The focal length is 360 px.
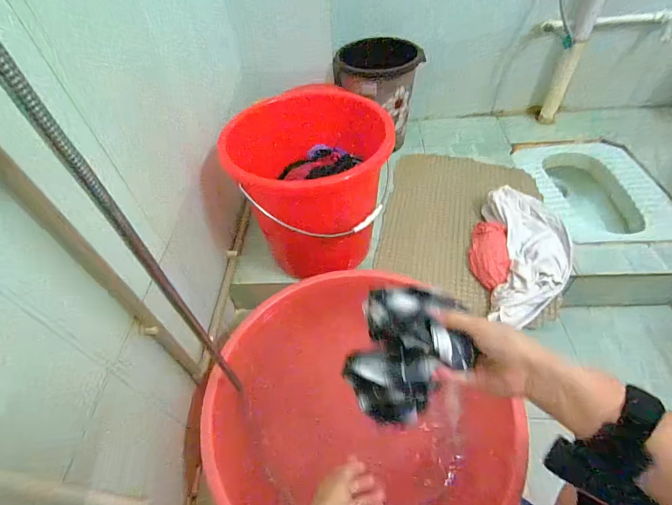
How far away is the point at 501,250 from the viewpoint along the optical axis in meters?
0.880

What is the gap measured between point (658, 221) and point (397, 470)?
974 mm

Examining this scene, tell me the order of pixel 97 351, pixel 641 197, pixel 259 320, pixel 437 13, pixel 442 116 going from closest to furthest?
pixel 97 351 → pixel 259 320 → pixel 641 197 → pixel 437 13 → pixel 442 116

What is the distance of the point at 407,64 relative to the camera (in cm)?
107.8

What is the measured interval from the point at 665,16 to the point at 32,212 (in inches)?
64.56

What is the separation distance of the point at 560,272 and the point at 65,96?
3.175 ft

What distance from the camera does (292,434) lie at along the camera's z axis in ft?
2.150

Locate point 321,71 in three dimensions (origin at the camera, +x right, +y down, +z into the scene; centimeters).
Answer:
(-4.6, -58.4, 118.1)

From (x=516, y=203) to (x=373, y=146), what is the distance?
441mm

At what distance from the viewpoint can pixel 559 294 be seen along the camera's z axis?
0.829m

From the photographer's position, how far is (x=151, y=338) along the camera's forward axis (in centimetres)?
60.3

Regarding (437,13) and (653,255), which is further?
(437,13)

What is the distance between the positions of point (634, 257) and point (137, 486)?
1.202 m

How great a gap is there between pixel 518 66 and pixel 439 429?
1.222m

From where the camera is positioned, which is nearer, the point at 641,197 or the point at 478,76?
the point at 641,197

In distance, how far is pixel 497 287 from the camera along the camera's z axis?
2.748 feet

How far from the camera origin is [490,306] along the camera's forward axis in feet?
2.736

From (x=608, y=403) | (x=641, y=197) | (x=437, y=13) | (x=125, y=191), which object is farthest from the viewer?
(x=437, y=13)

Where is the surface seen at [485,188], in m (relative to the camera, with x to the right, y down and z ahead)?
(0.452, -0.192, 1.093)

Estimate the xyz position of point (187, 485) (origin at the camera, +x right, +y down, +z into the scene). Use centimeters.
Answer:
(-30.1, 47.3, 70.8)

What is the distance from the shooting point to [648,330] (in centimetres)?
90.4

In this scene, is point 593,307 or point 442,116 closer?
point 593,307

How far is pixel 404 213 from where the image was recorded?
3.492 feet
